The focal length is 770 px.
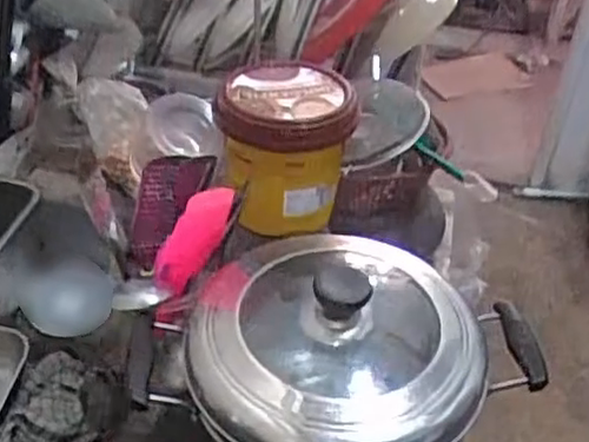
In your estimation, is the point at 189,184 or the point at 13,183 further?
the point at 13,183

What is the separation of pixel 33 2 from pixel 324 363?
1.541 feet

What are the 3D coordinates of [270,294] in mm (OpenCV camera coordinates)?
(-21, 63, 657)

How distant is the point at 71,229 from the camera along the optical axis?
81.5 centimetres

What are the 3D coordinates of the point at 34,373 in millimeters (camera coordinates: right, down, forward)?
(-243, 142, 708)

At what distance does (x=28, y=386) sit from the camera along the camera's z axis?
69.4 centimetres

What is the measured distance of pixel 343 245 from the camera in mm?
646

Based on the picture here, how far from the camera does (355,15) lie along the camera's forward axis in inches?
46.02

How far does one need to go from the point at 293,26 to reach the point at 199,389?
856mm

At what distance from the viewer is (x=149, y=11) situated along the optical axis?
113.8 cm

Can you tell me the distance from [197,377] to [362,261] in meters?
0.171

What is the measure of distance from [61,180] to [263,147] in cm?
26.1

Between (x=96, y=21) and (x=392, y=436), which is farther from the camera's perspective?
(x=96, y=21)

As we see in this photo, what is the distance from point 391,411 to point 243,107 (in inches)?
11.95

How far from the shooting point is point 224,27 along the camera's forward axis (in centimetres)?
117.6

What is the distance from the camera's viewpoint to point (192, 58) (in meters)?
1.231

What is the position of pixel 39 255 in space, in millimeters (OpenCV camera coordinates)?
(-275, 37, 819)

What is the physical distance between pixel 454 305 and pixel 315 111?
0.686ft

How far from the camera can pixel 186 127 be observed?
0.784 m

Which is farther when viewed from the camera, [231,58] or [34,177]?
[231,58]

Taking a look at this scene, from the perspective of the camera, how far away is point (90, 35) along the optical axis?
820mm

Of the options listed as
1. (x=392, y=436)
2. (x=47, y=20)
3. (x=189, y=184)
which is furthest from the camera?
(x=47, y=20)

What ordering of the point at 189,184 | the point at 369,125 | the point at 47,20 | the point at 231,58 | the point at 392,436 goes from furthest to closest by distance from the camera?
the point at 231,58 → the point at 369,125 → the point at 47,20 → the point at 189,184 → the point at 392,436
